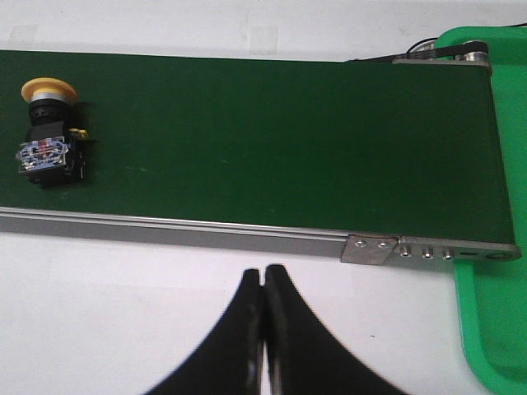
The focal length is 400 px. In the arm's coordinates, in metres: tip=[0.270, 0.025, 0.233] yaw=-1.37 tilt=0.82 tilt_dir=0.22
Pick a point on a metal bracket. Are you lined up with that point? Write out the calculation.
Metal bracket: pixel (365, 248)
Going straight down, the gripper lands at: (277, 348)
Gap right in the image ≈ 0.067 m
Gap up in the image ≈ 0.069 m
Image right, in the arm's axes = (cos(yaw), sin(yaw)) = (cos(-1.37), sin(-1.37)) = (0.199, -0.980)
Image up, in the arm's axes = (-sin(yaw), cos(yaw)) = (0.980, 0.199)
Move = gap right * image right + gap up * image up = 0.067 * (0.199, -0.980) + 0.069 * (0.980, 0.199) = (0.081, -0.052) m
New position = tip + move = (0.270, 0.025) + (0.081, -0.052) = (0.351, -0.027) m
Length of the move = sqrt(0.081^2 + (-0.052)^2) = 0.096 m
Lined up (within 0.02 m)? 0.096 >= 0.02, so no
